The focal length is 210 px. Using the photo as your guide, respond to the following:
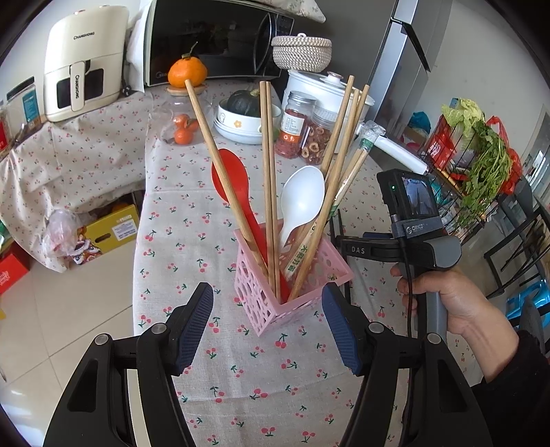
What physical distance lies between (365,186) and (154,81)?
0.571m

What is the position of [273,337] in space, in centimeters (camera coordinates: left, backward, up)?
(-0.5, -21.3, -11.6)

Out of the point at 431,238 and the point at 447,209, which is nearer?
the point at 431,238

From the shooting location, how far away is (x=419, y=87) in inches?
31.52

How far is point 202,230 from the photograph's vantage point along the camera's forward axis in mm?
287

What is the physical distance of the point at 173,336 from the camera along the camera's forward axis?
0.230ft

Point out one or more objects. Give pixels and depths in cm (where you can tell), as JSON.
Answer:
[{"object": "orange", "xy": [187, 72], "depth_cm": 30.3}, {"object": "microwave", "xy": [213, 41]}]

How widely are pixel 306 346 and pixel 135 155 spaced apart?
609 millimetres

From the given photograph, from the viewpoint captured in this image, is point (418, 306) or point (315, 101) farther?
point (315, 101)

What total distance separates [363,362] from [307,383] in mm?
169

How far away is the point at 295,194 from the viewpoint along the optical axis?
17.4 cm

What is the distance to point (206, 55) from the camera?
1.293 ft

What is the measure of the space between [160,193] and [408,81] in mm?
1084

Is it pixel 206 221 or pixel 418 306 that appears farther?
pixel 206 221

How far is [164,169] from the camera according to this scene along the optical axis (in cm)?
34.7

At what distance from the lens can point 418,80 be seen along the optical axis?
70.6cm

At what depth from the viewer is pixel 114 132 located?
0.394 meters

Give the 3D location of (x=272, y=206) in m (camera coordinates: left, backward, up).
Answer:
(-0.003, -0.168, 0.020)
